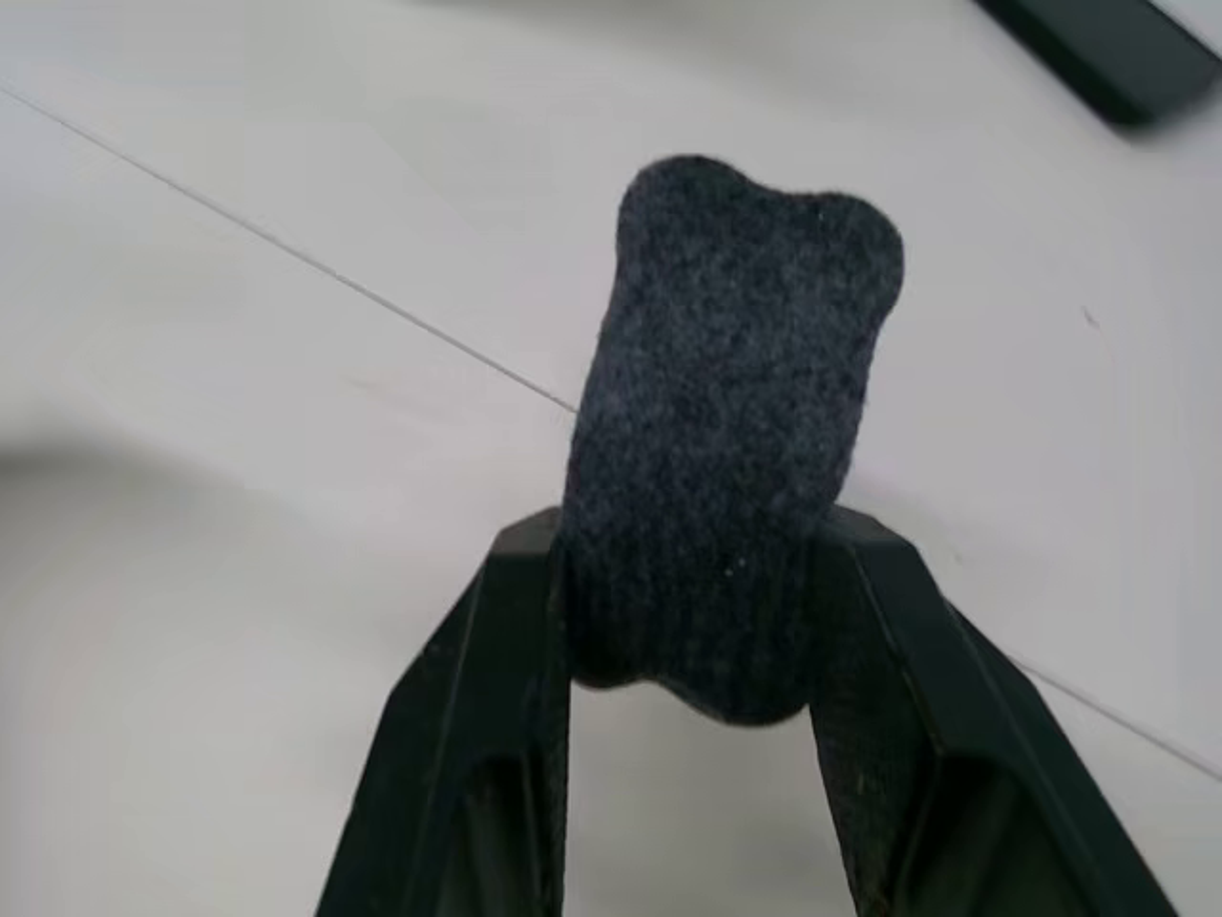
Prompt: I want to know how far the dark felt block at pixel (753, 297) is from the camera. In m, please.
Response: 0.087 m, roughly.

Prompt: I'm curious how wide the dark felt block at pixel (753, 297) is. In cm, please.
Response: roughly 3.1 cm

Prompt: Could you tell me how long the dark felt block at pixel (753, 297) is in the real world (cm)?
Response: Somewhere around 5.9 cm.

